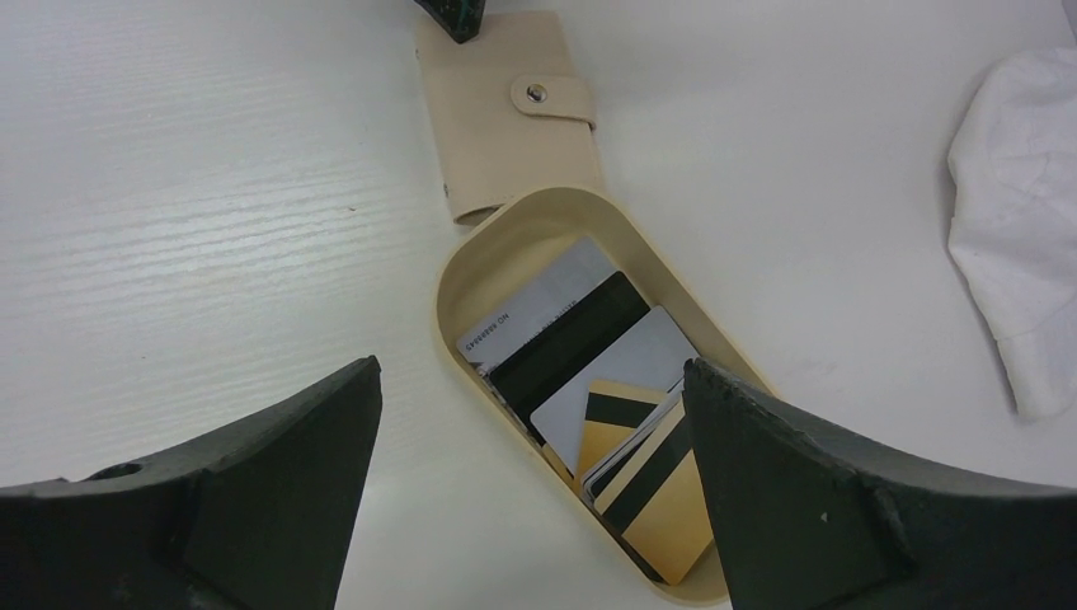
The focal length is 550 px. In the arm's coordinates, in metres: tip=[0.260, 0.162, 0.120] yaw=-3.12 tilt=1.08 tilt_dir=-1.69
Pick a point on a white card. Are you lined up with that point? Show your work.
White card: at (644, 356)
Where the gripper would land if lowered straight down: (479, 379)
Offset right in the image ≈ 0.080 m
Offset up in the image ≈ 0.012 m
Image right, in the arm's axes = (cos(yaw), sin(yaw)) = (cos(-3.12), sin(-3.12)) = (-1.000, -0.022)
Image up, in the arm's axes = (-sin(yaw), cos(yaw)) = (0.022, -1.000)
Move = offset right × image right + offset up × image up = 0.080 × (-1.000, -0.022) + 0.012 × (0.022, -1.000) = (-0.080, -0.014) m
New position = tip + move = (0.260, 0.162) + (-0.080, -0.014) = (0.180, 0.148) m
Distance to move = √((-0.080)² + (-0.014)²) = 0.081 m
Lined up (within 0.02 m)? 0.081 ≥ 0.02, so no
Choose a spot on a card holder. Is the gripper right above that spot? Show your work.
Card holder: at (509, 104)
Where the gripper would land if lowered straight down: (479, 379)
Offset right in the image ≈ 0.013 m
Offset up in the image ≈ 0.131 m
Image right, in the arm's axes = (cos(yaw), sin(yaw)) = (cos(-3.12), sin(-3.12)) = (-1.000, -0.022)
Image up, in the arm's axes = (-sin(yaw), cos(yaw)) = (0.022, -1.000)
Move = offset right × image right + offset up × image up = 0.013 × (-1.000, -0.022) + 0.131 × (0.022, -1.000) = (-0.010, -0.131) m
New position = tip + move = (0.260, 0.162) + (-0.010, -0.131) = (0.250, 0.031) m
Distance to move = √((-0.010)² + (-0.131)²) = 0.131 m
Lined up (within 0.02 m)? 0.131 ≥ 0.02, so no
